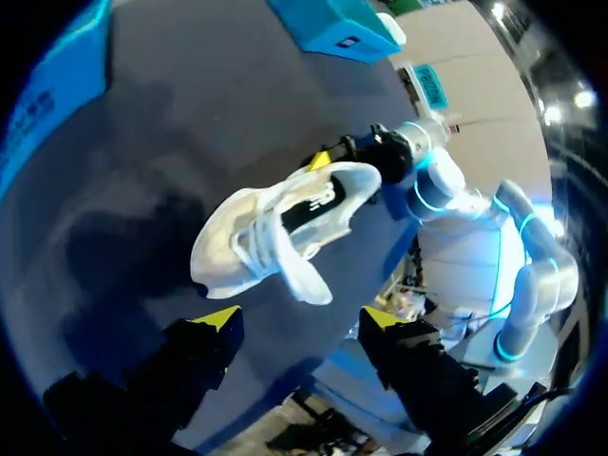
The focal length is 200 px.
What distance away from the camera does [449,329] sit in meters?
1.911

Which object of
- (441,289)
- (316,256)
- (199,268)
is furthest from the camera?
(441,289)

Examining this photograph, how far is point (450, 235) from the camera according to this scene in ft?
6.190

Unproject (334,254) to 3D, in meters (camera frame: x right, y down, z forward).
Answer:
(0.064, 0.042, 0.390)

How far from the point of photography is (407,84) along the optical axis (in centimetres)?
114.7

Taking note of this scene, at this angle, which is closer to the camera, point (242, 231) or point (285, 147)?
point (242, 231)

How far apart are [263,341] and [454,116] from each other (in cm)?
235.8

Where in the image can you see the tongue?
(307,280)

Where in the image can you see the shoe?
(276, 223)

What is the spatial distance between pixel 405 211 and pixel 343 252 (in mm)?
326

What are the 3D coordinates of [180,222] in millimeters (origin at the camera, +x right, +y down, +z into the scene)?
(-155, -13, 224)

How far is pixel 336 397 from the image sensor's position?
0.550 metres

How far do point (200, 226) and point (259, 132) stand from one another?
170mm

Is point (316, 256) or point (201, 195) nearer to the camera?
point (201, 195)

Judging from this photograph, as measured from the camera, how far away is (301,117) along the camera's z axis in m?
0.332

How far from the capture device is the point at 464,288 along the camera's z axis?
1912 mm

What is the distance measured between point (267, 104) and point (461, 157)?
209.6 cm

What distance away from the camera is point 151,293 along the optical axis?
7.79 inches

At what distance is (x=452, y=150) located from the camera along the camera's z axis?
149.3 cm
